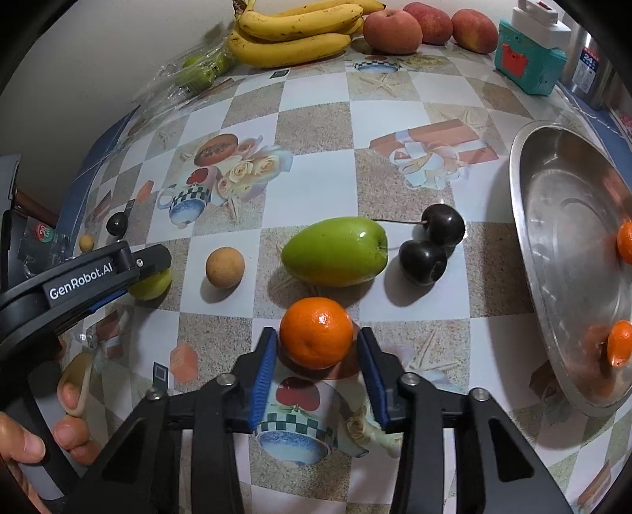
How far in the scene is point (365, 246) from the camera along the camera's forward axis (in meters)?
0.11

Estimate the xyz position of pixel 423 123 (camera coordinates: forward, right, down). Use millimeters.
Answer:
(155, 88, -120)

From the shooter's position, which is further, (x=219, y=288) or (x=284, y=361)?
(x=219, y=288)

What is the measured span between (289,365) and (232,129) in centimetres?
21.9

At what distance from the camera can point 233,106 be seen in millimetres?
215

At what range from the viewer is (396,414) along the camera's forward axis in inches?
2.55

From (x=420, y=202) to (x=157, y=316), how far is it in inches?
8.54

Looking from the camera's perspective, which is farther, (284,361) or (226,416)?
(284,361)

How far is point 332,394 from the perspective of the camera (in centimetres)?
12.5

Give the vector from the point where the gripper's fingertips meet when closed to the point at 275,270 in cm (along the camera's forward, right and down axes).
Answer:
(2.4, -2.6, -3.8)

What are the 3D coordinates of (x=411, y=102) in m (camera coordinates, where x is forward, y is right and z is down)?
(0.163, 0.086, -0.150)

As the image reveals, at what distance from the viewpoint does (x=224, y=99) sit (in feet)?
0.74

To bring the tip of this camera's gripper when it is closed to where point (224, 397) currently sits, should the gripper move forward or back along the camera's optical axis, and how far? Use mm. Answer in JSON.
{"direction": "back", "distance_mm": 61}

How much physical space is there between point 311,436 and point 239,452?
5.4 cm

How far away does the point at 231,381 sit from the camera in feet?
0.25

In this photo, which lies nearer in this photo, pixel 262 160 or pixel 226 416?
pixel 226 416

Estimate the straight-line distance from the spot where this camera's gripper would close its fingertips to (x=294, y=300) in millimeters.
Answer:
28

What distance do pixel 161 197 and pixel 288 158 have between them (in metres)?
0.14

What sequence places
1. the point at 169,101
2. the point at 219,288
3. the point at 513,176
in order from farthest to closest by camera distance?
the point at 169,101, the point at 219,288, the point at 513,176

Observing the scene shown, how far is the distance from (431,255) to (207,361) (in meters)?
0.15

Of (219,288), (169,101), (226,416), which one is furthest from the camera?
(169,101)

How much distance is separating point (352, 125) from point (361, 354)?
168 mm

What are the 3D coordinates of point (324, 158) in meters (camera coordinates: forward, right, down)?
(0.166, 0.007, -0.084)

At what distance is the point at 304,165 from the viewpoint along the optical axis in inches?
6.62

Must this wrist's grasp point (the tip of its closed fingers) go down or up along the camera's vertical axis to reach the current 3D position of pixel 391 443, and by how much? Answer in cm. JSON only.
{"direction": "down", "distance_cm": 6.2}

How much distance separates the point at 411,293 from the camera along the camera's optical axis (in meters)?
0.13

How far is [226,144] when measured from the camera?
0.651 feet
